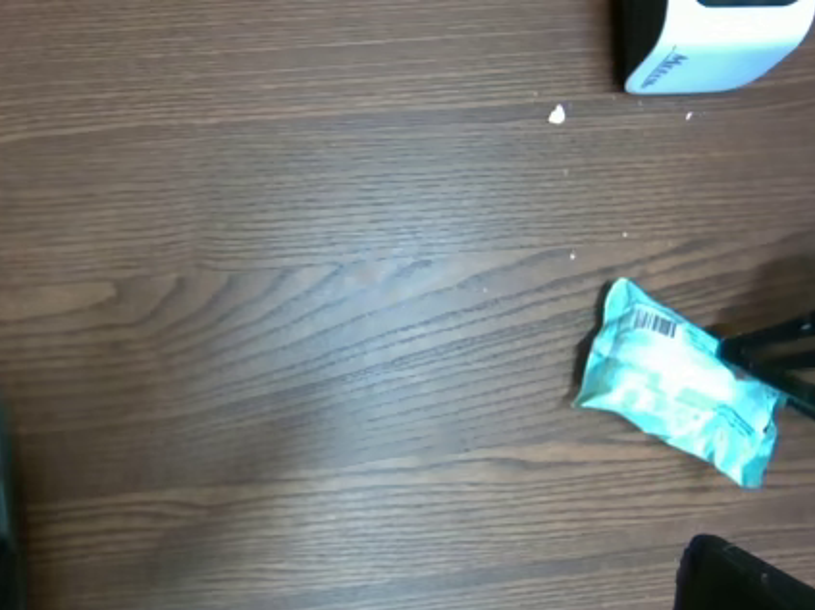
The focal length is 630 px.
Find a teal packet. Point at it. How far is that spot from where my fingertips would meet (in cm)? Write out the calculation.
Where the fingertips would meet: pixel (332, 569), depth ≈ 9.5 cm
Teal packet: pixel (657, 378), depth ≈ 37.3 cm
Ahead = object depth − fingertip depth = 37.3 − 9.5 = 27.8 cm
Right of the fingertips ≈ 19.2 cm
Down from the fingertips ≈ -1.6 cm
Distance = √(ahead² + right² + down²) = √(27.8² + 19.2² + (-1.6)²) = 33.8 cm
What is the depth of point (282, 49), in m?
0.376
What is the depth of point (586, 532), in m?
0.390
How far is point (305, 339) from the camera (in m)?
0.374
